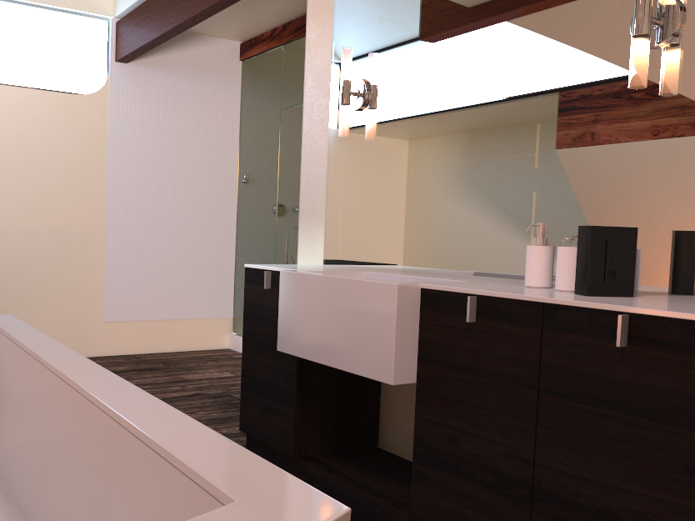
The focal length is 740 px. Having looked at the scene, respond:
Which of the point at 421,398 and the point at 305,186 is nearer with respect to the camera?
the point at 421,398

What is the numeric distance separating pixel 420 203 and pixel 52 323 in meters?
3.71

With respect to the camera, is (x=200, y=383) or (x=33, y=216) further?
(x=33, y=216)

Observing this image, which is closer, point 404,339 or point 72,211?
point 404,339

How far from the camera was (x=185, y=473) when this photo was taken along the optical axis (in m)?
0.99

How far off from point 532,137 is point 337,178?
100 centimetres

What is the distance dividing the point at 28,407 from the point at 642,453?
143cm

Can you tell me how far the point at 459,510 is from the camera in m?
1.85

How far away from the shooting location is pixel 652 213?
1.81 meters

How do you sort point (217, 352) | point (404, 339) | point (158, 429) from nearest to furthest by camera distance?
point (158, 429), point (404, 339), point (217, 352)

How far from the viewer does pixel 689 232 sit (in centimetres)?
173

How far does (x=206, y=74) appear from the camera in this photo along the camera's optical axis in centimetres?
589

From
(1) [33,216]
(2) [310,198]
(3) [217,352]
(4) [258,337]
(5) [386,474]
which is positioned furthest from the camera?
(3) [217,352]

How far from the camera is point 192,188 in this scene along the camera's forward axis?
19.2 feet

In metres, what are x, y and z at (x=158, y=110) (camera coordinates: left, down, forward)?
(1.45, -1.15, 5.67)

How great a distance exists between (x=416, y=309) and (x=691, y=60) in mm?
885

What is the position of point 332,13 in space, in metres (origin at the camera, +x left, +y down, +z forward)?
(0.06, -1.01, 3.05)

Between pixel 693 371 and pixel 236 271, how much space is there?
4971 millimetres

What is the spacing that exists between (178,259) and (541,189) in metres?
4.16

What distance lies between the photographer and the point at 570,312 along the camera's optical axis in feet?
5.12

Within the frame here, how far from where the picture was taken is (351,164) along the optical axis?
287 centimetres

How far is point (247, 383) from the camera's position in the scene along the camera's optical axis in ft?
9.15

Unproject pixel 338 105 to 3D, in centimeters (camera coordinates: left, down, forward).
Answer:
(4, -62, 296)
